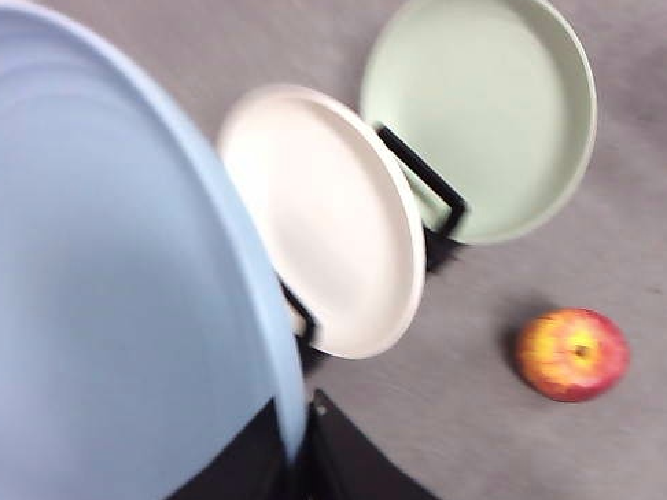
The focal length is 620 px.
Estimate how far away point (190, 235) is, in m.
0.140
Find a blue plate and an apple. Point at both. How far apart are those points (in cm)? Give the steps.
Blue plate: at (58, 298), depth ~ 17.7 cm
Apple: at (570, 353), depth ~ 46.5 cm
Difference in the image plane ~ 27.3 cm
Depth difference = 46.5 - 17.7 = 28.8 cm
Total distance = sqrt(difference in the image plane**2 + depth difference**2) = sqrt(27.3**2 + 28.8**2) = 39.7 cm
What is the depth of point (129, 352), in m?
0.163
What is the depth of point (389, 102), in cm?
54.2
